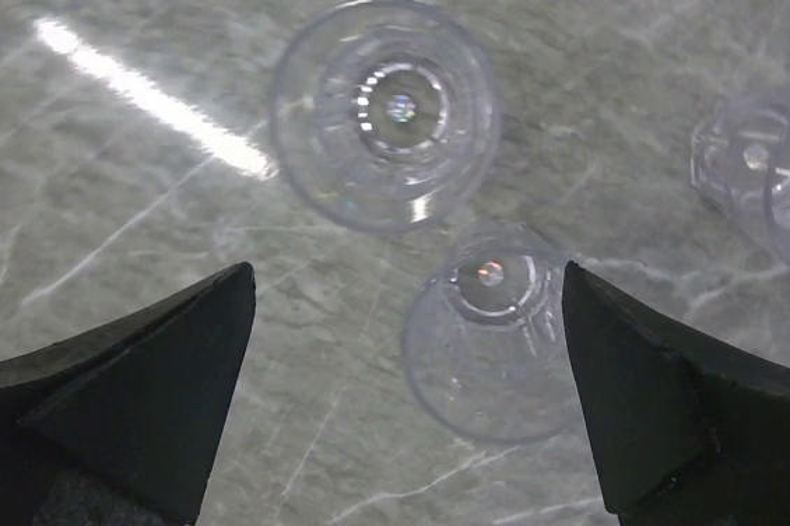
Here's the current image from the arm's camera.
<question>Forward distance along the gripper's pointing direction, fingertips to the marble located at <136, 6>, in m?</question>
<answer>Roughly 0.174 m</answer>
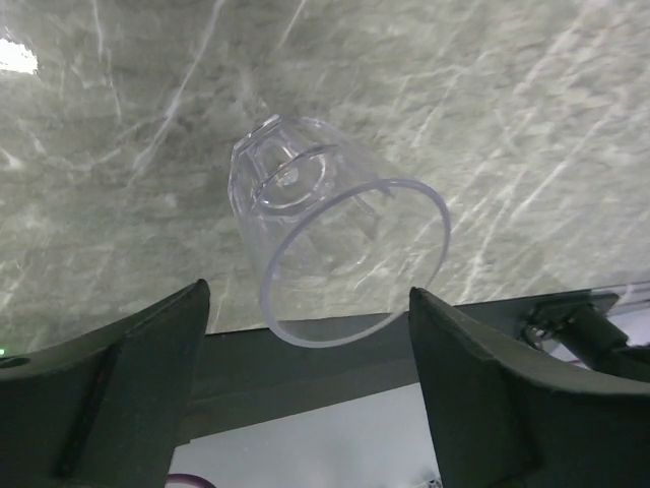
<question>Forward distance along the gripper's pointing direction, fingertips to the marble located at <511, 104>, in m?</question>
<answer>Roughly 0.159 m</answer>
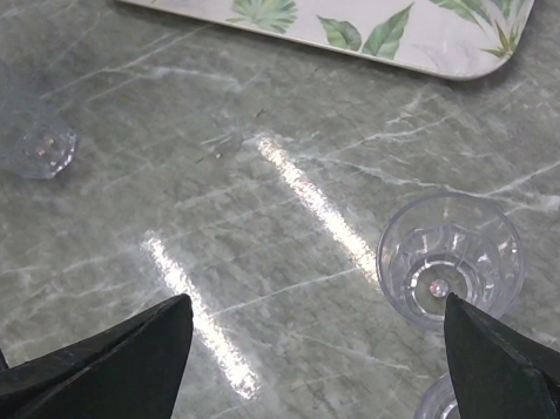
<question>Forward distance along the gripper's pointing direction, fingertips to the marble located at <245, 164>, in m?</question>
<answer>Roughly 0.238 m</answer>
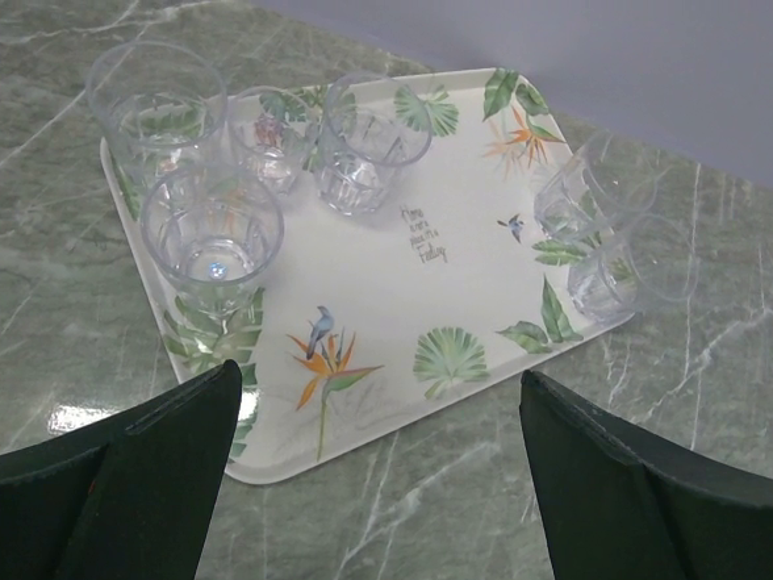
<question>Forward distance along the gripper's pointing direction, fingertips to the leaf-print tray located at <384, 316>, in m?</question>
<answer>Roughly 0.195 m</answer>
